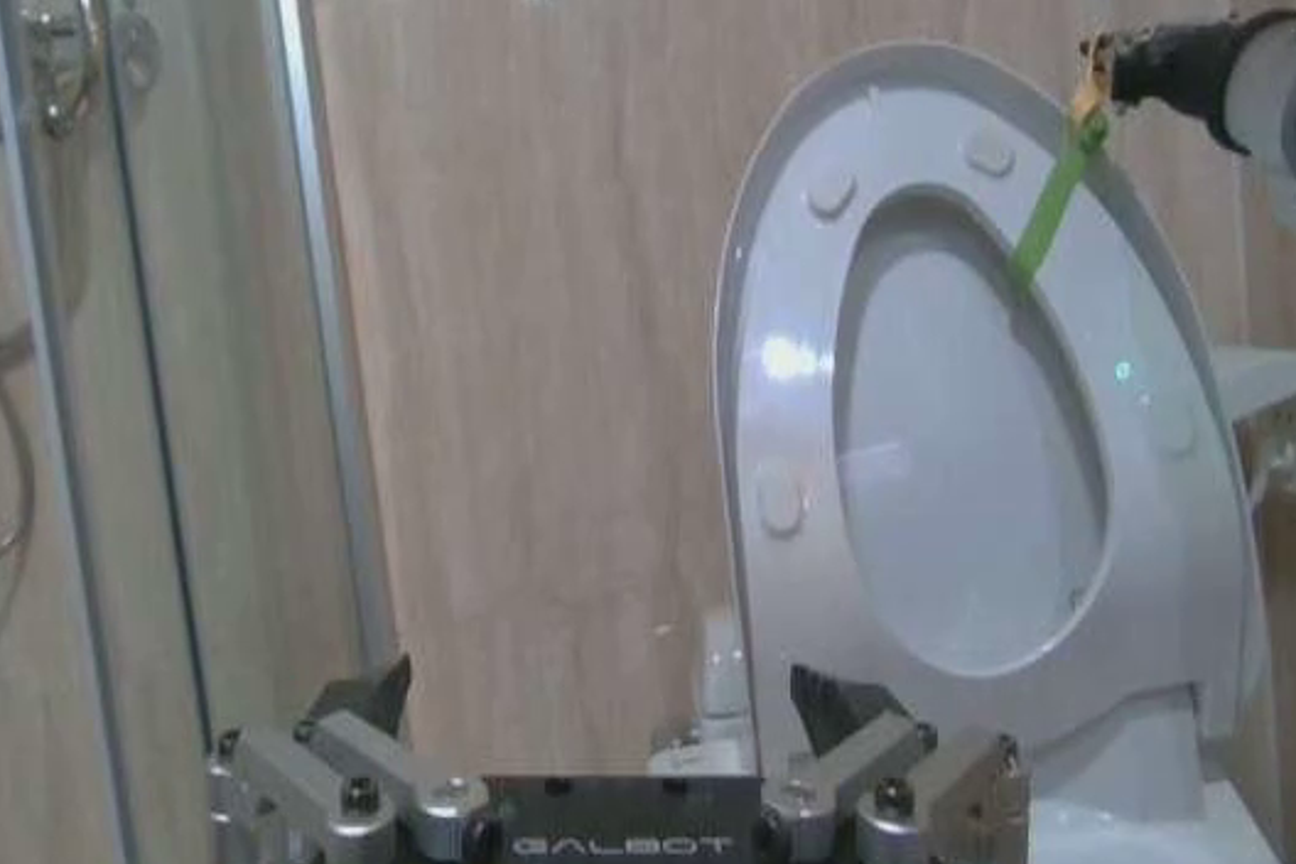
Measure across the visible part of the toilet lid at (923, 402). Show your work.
Real size ≈ 37.8 cm
Edge pixels: (719, 422), (1210, 375)
Size in the image = √((1210 - 719)² + (422 - 375)²) = 493 px
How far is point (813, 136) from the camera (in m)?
0.710
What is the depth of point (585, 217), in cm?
98.7
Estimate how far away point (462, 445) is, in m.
1.020
